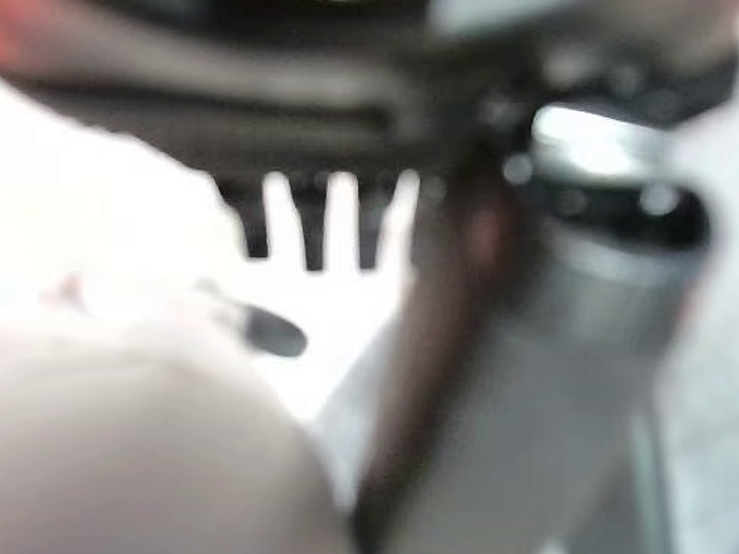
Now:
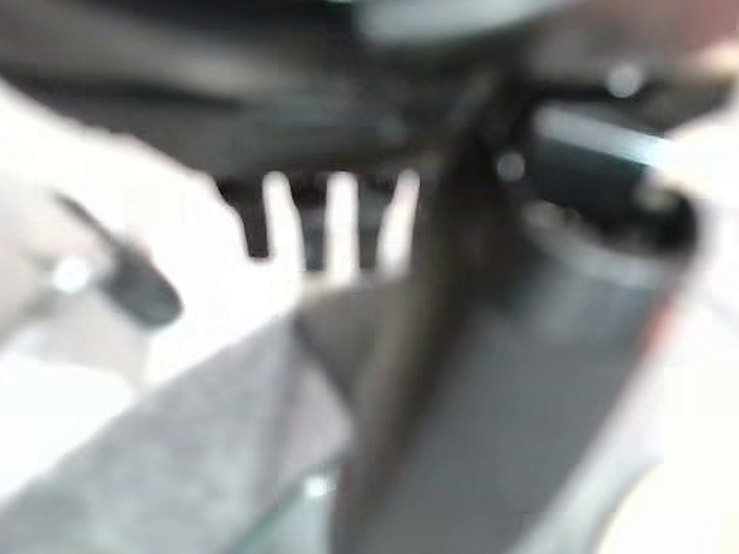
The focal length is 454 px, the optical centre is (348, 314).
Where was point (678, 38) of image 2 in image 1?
on the gripper
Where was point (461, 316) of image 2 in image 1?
on the gripper
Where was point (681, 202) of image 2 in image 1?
on the gripper
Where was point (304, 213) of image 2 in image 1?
on the gripper
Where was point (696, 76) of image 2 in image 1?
on the gripper
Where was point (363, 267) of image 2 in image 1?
on the gripper
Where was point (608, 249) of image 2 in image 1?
on the gripper
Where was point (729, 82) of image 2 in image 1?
on the gripper
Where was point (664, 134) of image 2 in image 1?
on the gripper
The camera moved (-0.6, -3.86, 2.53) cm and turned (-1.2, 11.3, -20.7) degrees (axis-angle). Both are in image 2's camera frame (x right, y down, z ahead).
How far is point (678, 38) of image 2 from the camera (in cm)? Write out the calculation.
Match in image 1: it moves with the camera, so can't triangulate
Estimated depth ≈ 4.2 cm
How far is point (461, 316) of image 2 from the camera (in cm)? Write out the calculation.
Match in image 1: it moves with the camera, so can't triangulate
Estimated depth ≈ 6.1 cm
